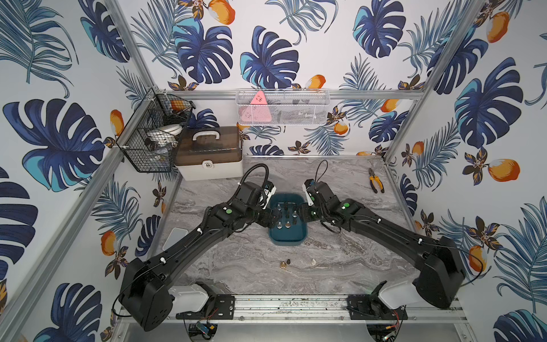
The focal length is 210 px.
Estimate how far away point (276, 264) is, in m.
0.86
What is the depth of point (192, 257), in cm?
55.7
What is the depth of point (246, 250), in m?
0.90
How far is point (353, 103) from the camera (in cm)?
101.1
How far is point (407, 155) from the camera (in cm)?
109.3
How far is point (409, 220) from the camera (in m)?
1.02
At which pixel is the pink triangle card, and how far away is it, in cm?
(257, 111), 88.9 cm
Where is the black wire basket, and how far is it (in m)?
(149, 140), 0.853 m
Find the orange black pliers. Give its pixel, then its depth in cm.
(373, 178), 113.4 cm
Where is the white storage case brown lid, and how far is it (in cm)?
(207, 152), 104.1 cm
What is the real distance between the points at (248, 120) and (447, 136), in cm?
79.9
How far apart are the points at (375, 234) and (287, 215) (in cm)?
49.0
